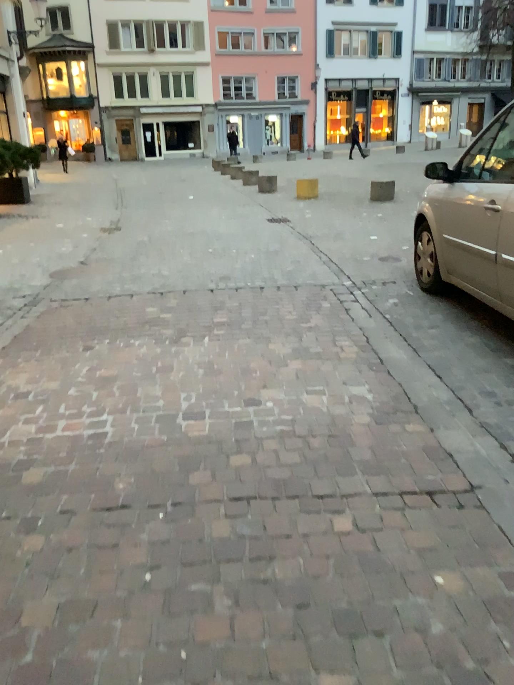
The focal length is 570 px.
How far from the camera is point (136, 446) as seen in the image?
2.59 meters

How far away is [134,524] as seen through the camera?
204cm

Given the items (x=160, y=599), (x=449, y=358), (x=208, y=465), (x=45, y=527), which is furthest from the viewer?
(x=449, y=358)

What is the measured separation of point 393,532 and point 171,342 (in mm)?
2402

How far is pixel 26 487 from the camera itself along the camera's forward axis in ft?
7.66

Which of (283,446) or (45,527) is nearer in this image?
(45,527)

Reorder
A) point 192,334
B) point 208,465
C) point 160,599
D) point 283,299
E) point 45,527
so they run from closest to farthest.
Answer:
point 160,599
point 45,527
point 208,465
point 192,334
point 283,299

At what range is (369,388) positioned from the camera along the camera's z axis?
3148 millimetres

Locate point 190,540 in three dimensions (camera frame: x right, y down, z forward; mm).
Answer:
(-224, 701, 1945)

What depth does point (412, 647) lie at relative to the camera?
4.93ft

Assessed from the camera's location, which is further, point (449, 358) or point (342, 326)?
point (342, 326)

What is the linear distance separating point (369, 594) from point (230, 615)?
16.3 inches

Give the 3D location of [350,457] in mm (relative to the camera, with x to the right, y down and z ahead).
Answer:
(407, 526, 2445)

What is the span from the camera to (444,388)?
10.2ft

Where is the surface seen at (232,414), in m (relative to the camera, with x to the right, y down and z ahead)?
(-0.12, 0.40, 2.87)

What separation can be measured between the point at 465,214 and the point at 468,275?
16.8 inches

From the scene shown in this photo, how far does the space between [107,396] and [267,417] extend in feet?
3.14

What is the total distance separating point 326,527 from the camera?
78.7 inches

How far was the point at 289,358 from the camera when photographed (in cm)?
362

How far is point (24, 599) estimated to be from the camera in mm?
1727

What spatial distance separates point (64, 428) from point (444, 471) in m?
1.79

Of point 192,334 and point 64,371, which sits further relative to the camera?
point 192,334

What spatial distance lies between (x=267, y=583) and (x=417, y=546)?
527mm
